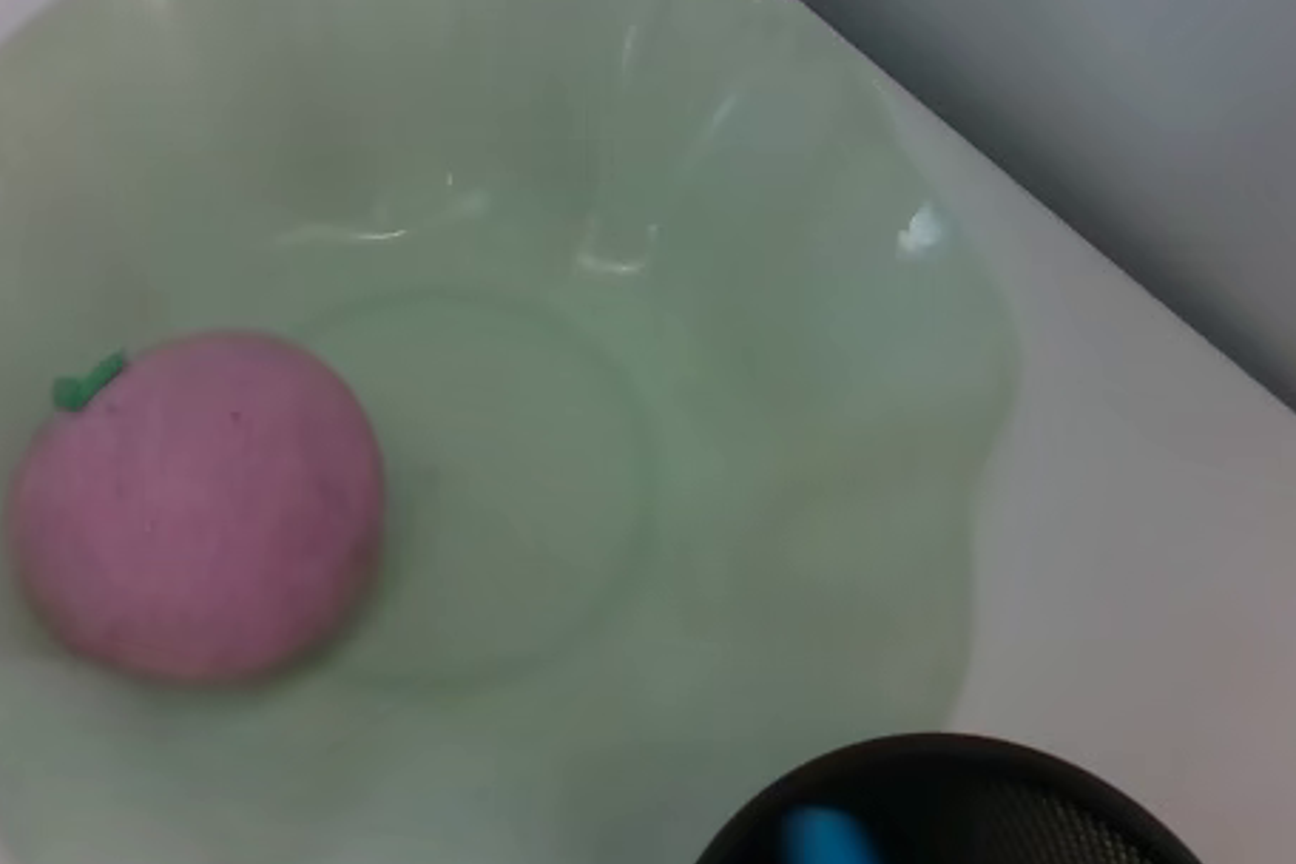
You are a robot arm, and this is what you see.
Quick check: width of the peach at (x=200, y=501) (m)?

I'd say 0.065 metres.

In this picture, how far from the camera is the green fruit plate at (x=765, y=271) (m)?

About 0.362 metres from the camera.

